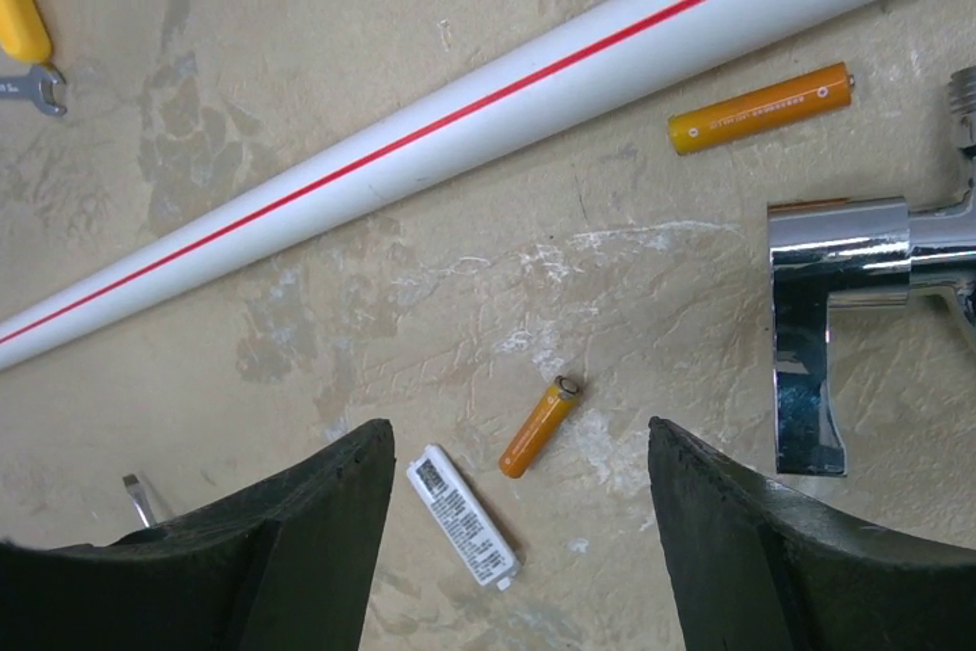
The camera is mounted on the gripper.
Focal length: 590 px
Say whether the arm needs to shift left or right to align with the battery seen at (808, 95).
Right, judging by the image.
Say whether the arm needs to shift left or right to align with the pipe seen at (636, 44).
Right, judging by the image.
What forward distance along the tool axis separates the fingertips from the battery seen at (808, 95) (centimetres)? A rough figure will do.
Looks like 5 centimetres.
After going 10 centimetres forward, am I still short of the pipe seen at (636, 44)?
nope
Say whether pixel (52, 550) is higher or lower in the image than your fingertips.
Pixel (52, 550) is lower in the image.
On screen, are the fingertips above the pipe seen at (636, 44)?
Nope.
